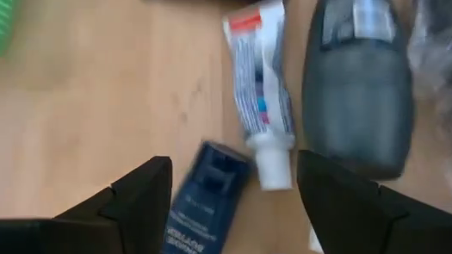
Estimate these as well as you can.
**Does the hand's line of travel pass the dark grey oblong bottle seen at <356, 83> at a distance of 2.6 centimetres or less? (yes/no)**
no

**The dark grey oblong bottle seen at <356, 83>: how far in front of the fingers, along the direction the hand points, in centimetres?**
0.9

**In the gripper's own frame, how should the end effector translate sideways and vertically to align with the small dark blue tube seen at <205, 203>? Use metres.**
left 0.011, then down 0.033

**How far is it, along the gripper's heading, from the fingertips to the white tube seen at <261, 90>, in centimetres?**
2.6

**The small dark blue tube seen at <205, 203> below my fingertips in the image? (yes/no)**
yes

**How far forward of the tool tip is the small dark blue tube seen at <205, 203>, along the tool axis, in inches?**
0.6

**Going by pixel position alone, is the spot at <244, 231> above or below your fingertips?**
below

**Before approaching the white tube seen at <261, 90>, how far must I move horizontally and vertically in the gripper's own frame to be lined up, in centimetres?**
right 1.4, then up 2.1

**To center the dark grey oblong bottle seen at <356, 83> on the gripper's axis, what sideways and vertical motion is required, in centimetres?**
right 4.8, then up 2.9

